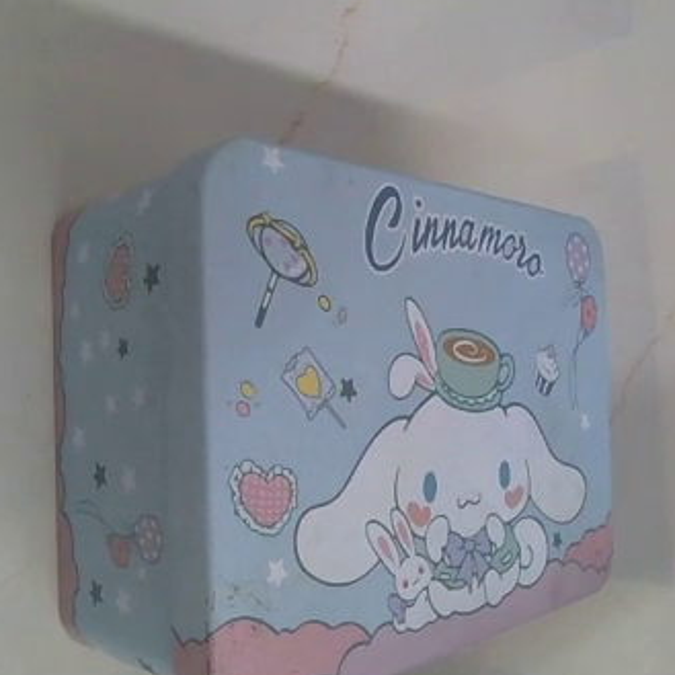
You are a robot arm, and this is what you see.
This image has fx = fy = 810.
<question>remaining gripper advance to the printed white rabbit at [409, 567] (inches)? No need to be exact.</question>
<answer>4</answer>
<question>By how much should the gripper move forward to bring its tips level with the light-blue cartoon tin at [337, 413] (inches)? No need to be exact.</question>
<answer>4</answer>
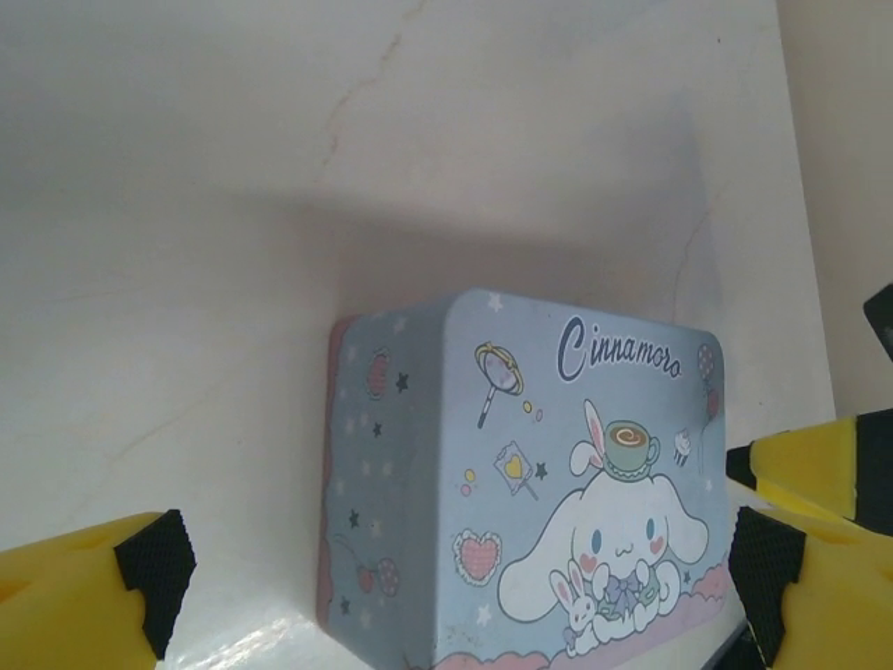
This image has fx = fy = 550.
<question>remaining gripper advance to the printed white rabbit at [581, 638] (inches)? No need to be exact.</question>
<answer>2</answer>
